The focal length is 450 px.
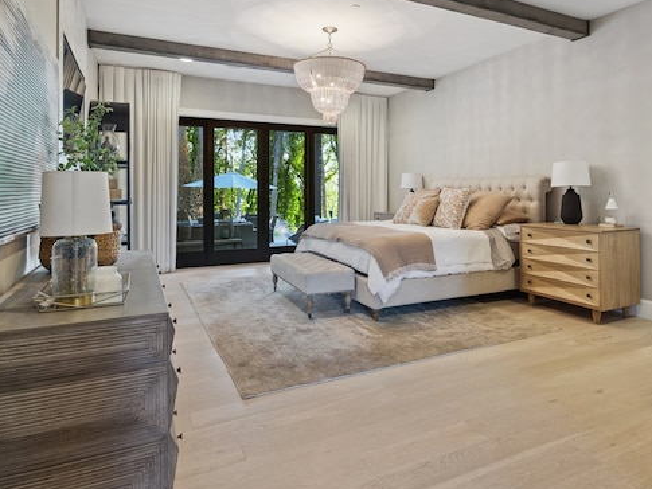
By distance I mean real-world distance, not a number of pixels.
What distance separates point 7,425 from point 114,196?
266cm

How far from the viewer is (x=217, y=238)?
6882mm

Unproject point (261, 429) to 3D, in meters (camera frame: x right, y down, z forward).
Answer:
(-0.29, 0.84, 2.08)

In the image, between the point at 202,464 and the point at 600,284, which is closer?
the point at 202,464

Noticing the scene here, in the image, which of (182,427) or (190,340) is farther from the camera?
(190,340)

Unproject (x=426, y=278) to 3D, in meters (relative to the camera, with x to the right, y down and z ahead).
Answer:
(0.90, 0.30, 3.92)

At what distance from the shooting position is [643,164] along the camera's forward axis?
354 centimetres

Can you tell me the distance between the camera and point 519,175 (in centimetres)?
477

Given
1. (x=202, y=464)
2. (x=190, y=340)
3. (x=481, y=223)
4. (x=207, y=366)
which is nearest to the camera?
(x=202, y=464)

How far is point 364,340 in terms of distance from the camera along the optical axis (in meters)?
3.24

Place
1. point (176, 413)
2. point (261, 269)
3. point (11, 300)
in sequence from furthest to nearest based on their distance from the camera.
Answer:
point (261, 269) > point (176, 413) > point (11, 300)

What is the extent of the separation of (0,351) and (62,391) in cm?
18

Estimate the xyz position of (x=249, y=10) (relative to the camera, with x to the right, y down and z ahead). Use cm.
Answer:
(-66, -205, 393)

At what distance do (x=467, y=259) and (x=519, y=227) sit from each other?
731 millimetres

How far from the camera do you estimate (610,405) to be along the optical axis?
2.15 meters

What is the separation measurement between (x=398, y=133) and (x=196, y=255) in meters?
3.65

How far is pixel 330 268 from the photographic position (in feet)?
12.9

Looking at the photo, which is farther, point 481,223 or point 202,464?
point 481,223

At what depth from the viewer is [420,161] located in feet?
21.7

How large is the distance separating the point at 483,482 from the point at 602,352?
179 centimetres

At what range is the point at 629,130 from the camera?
3.62m

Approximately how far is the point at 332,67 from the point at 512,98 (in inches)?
85.4

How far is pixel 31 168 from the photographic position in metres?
1.89
